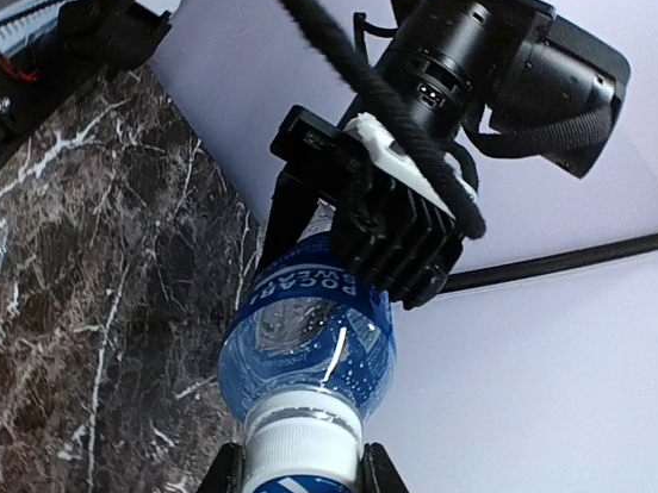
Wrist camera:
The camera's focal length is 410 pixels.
How much distance lies between the point at x=135, y=367 and the point at x=120, y=482, point to point in cm? A rough figure will do. Answer in a sentence. The point at x=135, y=367 and the point at x=120, y=482 are 13 centimeters apart.
Which is at a greater distance from the camera, the point at x=469, y=270 or the point at x=128, y=387? Answer in a sentence. As for the point at x=469, y=270 and the point at x=128, y=387, the farther away is the point at x=469, y=270.
How much deeper does the point at x=620, y=163 sit in the image than the point at x=120, y=482 in cm? A rough figure will do. Answer in a sentence. Compared with the point at x=120, y=482, the point at x=620, y=163 is farther from the lens by 28 centimeters.
Tell me if the point at x=209, y=475 is nearer to the camera than 5 centimeters. Write 1 for yes and 0 for no. 0
which is nearer, the point at x=618, y=203 or the point at x=135, y=367
Answer in a sentence. Of the two, the point at x=618, y=203 and the point at x=135, y=367, the one nearest the camera is the point at x=135, y=367.
How long would a straight line from the point at x=209, y=475 to the point at x=620, y=163 be in cm? A rough figure will do. Answer in a sentence. The point at x=620, y=163 lies at a distance from the point at x=209, y=475 of about 82 centimeters.
